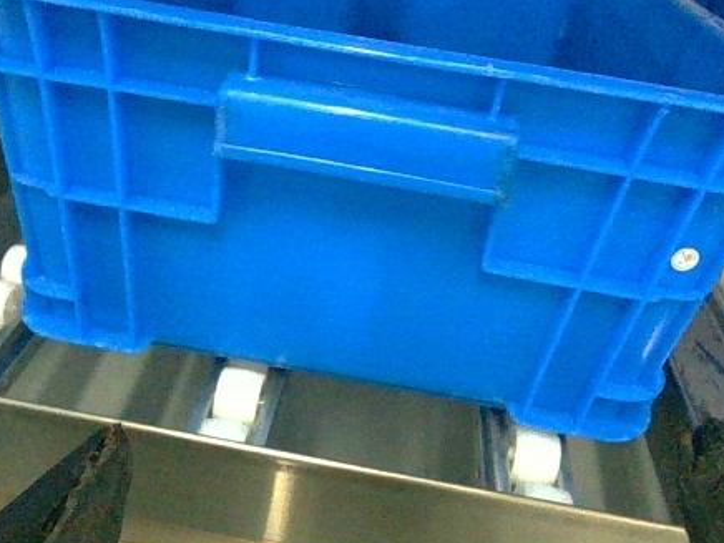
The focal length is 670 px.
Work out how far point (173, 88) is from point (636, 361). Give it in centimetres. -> 21.9 centimetres
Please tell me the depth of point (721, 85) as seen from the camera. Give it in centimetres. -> 31.5 centimetres
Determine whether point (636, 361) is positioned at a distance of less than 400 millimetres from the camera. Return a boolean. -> true
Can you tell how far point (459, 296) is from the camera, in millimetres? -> 278 millimetres
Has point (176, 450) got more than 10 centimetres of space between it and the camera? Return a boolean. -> true
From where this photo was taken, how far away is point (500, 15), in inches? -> 24.8 inches
